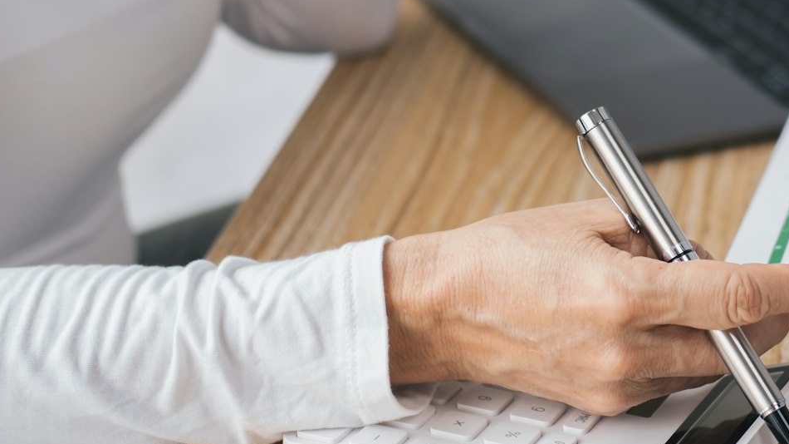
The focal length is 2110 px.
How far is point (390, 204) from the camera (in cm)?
74.4
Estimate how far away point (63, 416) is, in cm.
61.3
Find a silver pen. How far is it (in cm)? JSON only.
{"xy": [681, 248], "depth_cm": 61.8}
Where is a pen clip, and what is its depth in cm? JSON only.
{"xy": [605, 188], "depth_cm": 63.1}
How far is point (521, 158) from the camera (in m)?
0.775
